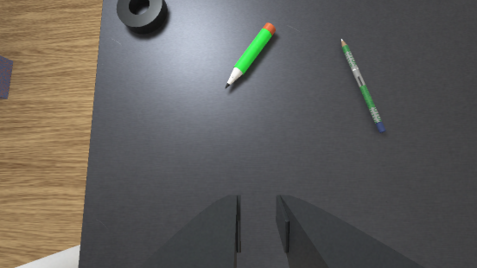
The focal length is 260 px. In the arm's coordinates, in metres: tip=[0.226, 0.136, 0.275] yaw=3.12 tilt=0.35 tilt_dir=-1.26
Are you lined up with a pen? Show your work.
Pen: pixel (363, 87)
Where the gripper would land: (265, 190)
Error right in the image ≈ 0.125 m
Error up in the image ≈ 0.126 m
Image right, in the arm's axes = (cos(yaw), sin(yaw)) = (cos(3.12), sin(3.12)) = (-1.000, 0.022)
Image up, in the arm's axes = (-sin(yaw), cos(yaw)) = (-0.022, -1.000)
Move = error right × image right + error up × image up = 0.125 × (-1.000, 0.022) + 0.126 × (-0.022, -1.000) = (-0.128, -0.123) m
Goal = tip + move = (0.226, 0.136) + (-0.128, -0.123) = (0.098, 0.013) m
Distance to move = √((-0.128)² + (-0.123)²) = 0.178 m
Lined up (within 0.02 m)? 0.178 ≥ 0.02, so no
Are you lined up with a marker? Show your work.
Marker: pixel (251, 53)
Where the gripper would land: (265, 190)
Error right in the image ≈ -0.014 m
Error up in the image ≈ 0.178 m
Image right, in the arm's axes = (cos(yaw), sin(yaw)) = (cos(3.12), sin(3.12)) = (-1.000, 0.022)
Image up, in the arm's axes = (-sin(yaw), cos(yaw)) = (-0.022, -1.000)
Move = error right × image right + error up × image up = -0.014 × (-1.000, 0.022) + 0.178 × (-0.022, -1.000) = (0.010, -0.178) m
Goal = tip + move = (0.226, 0.136) + (0.010, -0.178) = (0.236, -0.042) m
Distance to move = √(0.010² + (-0.178)²) = 0.178 m
Lined up (within 0.02 m)? 0.178 ≥ 0.02, so no
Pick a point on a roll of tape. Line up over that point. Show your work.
Roll of tape: pixel (136, 0)
Where the gripper would land: (265, 190)
Error right in the image ≈ -0.184 m
Error up in the image ≈ 0.274 m
Image right, in the arm's axes = (cos(yaw), sin(yaw)) = (cos(3.12), sin(3.12)) = (-1.000, 0.022)
Image up, in the arm's axes = (-sin(yaw), cos(yaw)) = (-0.022, -1.000)
Move = error right × image right + error up × image up = -0.184 × (-1.000, 0.022) + 0.274 × (-0.022, -1.000) = (0.178, -0.278) m
Goal = tip + move = (0.226, 0.136) + (0.178, -0.278) = (0.404, -0.142) m
Distance to move = √(0.178² + (-0.278)²) = 0.330 m
Lined up to begin with (within 0.02 m)? 0.330 ≥ 0.02, so no
